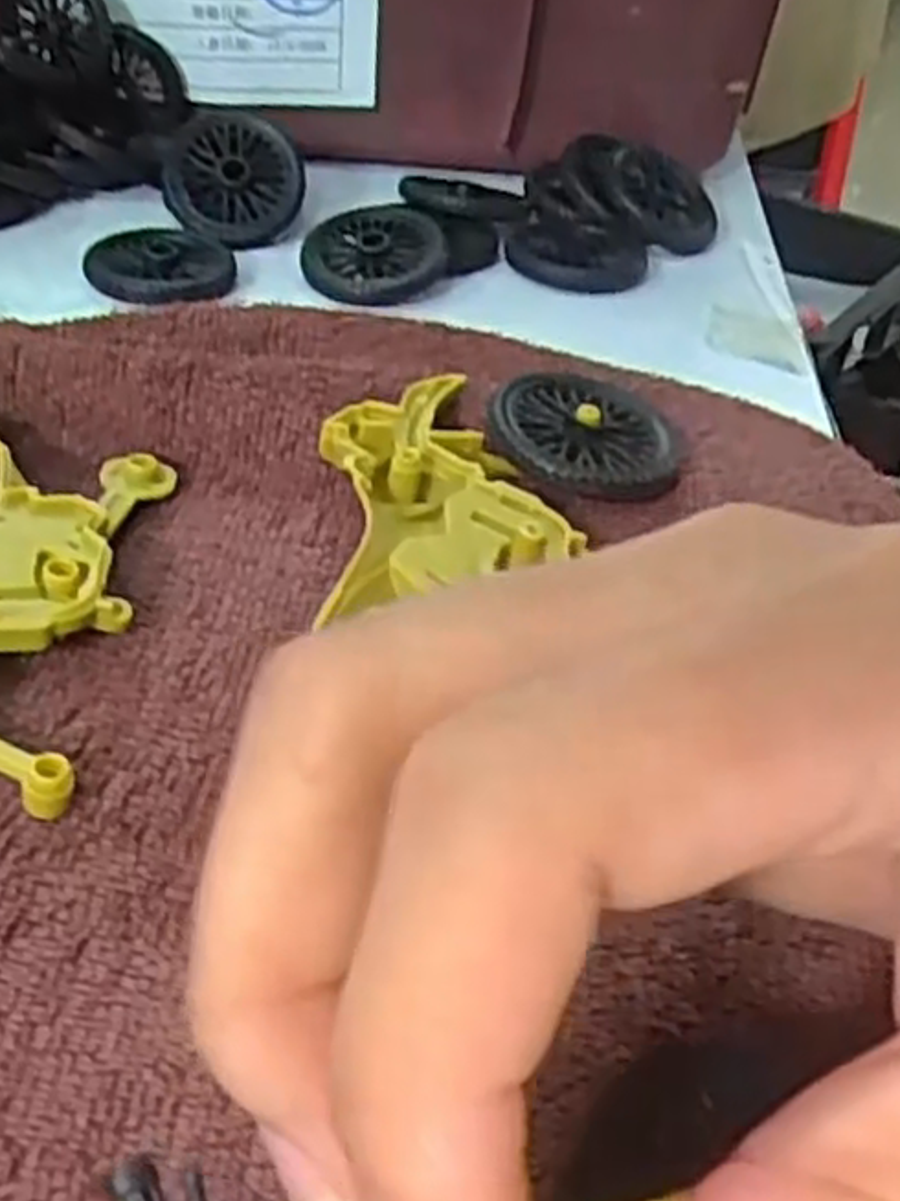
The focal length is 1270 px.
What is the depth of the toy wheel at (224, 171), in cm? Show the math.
Endpoints: (160, 181), (306, 181)
True size ≈ 4.1 cm
Size in pixels = 306 − 160 = 146 px
Depth = focal length × true size / size in pixels = 1270 × 4.1 / 146 = 35.7 cm
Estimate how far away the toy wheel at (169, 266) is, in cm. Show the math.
Endpoints: (82, 266), (237, 266)
True size ≈ 4.0 cm
Size in pixels = 237 − 82 = 155 px
Depth = focal length × true size / size in pixels = 1270 × 4.0 / 155 = 32.8 cm
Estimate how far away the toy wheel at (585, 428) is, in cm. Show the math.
Endpoints: (487, 411), (683, 464)
True size ≈ 4.1 cm
Size in pixels = √((683 − 487)² + (464 − 411)²) = 203 px
Depth = focal length × true size / size in pixels = 1270 × 4.1 / 203 = 25.7 cm
